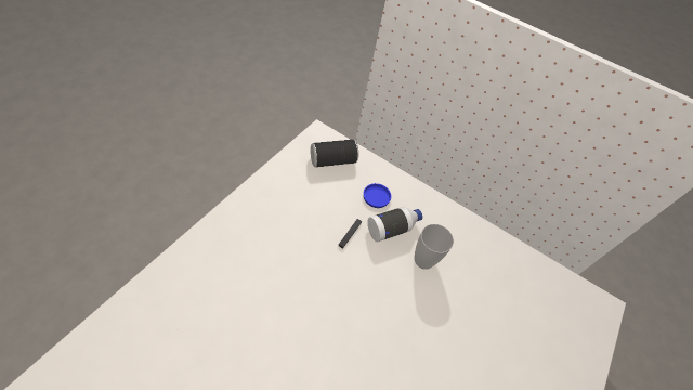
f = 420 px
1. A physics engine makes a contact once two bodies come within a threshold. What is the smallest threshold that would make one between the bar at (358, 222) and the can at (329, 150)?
17.0 cm.
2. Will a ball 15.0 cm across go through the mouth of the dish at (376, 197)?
No.
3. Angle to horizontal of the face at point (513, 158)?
90°.
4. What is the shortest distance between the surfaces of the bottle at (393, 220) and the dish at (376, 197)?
3.6 cm.
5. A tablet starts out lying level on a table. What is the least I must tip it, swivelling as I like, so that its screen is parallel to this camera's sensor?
37°.
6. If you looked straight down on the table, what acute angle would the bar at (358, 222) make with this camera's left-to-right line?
59°.
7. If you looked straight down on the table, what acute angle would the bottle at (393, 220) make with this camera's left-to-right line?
24°.
